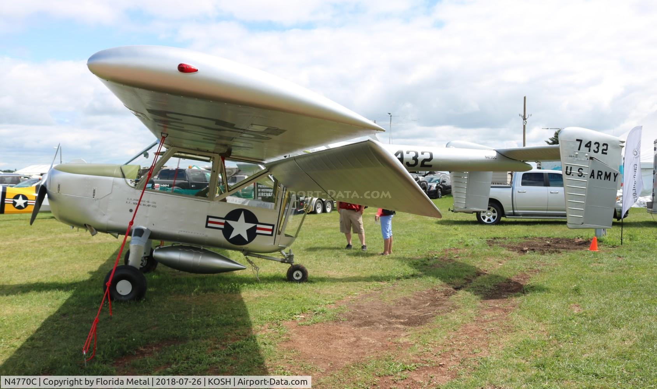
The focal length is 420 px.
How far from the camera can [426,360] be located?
3.84 meters

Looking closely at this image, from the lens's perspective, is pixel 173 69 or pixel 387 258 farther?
pixel 387 258

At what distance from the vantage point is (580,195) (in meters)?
6.71

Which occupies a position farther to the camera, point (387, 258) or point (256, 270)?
point (387, 258)

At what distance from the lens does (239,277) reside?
7176mm

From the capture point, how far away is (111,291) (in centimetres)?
541

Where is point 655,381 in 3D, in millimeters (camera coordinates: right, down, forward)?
(2486, 1418, 3178)

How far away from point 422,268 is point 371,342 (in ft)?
12.6

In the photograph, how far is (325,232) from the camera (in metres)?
13.0

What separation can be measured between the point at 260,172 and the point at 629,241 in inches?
352

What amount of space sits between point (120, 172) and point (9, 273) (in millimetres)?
3112

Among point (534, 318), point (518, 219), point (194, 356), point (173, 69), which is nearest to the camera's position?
point (173, 69)

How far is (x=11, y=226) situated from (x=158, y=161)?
10.8 m

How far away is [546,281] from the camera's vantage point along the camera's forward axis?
21.3 ft

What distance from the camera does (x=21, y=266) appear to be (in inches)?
306

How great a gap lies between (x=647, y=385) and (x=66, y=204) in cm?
699

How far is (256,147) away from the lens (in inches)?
198

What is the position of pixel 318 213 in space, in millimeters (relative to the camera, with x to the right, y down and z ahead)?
(-454, 882, 19141)

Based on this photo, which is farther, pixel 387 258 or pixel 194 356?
pixel 387 258

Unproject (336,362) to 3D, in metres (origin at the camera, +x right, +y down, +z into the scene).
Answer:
(0.07, 1.56, 3.88)

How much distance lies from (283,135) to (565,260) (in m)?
6.99

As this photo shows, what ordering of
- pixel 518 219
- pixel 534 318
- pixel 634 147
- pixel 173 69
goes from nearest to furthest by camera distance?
1. pixel 173 69
2. pixel 534 318
3. pixel 634 147
4. pixel 518 219

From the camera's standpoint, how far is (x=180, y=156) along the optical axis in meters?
6.33
